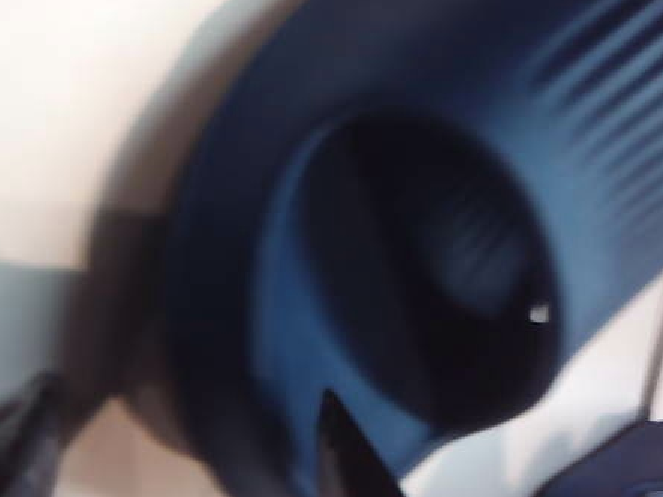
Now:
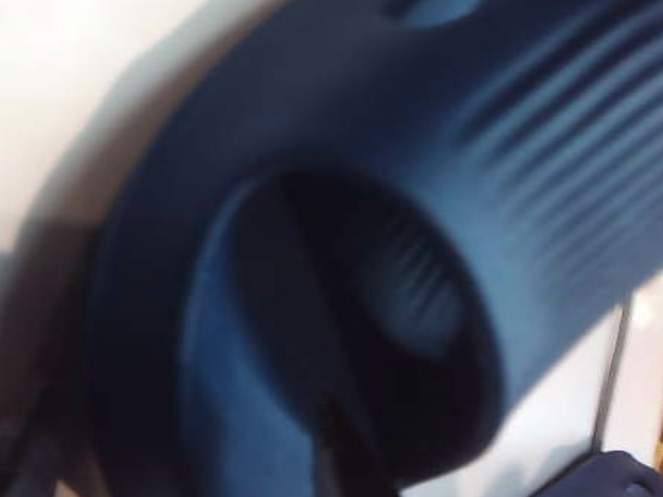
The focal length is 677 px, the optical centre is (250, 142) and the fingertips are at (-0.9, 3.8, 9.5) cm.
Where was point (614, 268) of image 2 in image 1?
out of view
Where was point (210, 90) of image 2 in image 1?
[280, 45]
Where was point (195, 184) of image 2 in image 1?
[268, 136]
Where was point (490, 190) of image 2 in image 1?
[562, 133]
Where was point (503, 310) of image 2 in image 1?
[569, 254]
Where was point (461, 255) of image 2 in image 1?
[531, 197]
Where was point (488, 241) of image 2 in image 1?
[558, 185]
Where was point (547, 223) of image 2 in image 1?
[617, 169]
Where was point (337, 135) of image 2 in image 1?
[408, 78]
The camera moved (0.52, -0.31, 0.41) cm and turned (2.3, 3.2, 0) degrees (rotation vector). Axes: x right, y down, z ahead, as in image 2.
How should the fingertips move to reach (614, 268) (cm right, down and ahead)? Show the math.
Match in image 1: out of view, so can't triangulate
Depth by eye ≈ 13.4 cm
Right of the camera = (x − centre x) × depth ÷ focal length = (614 − 250) × 13.4 ÷ 677 = 7.2 cm
Down from the camera = (y − centre y) × depth ÷ focal length = (268 − 142) × 13.4 ÷ 677 = 2.5 cm
Offset = (right, down, depth) − fingertips = (7.2, 2.5, 13.4) − (-0.9, 3.8, 9.5) = (8.1, -1.3, 3.9) cm
Between the fingers? no
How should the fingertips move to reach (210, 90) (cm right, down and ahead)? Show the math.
Match in image 1: (280, 45)
Lens distortion: small
Without the rotation = (280, 45) rotated by (-2.3, -3.2, 0) degrees = (242, 73)
Shift in x = 242 − 210 = 32 px
Pixels from centre = 242 − 250 = -8 px
Depth = (focal length × move right − pixels from centre × move ahead) ÷ shift = (677 × 0.52 − (-8) × 0.41) ÷ 32 = (352.04 − (-3.28)) ÷ 32 = 355.32 ÷ 32 = 11.1 cm
Right of the camera = (x − centre x) × depth ÷ focal length = (210 − 250) × 11.1 ÷ 677 = -0.7 cm
Down from the camera = (y − centre y) × depth ÷ focal length = (90 − 142) × 11.1 ÷ 677 = -0.9 cm
Offset = (right, down, depth) − fingertips = (-0.7, -0.9, 11.1) − (-0.9, 3.8, 9.5) = (0.2, -4.7, 1.6) cm
Between the fingers? no
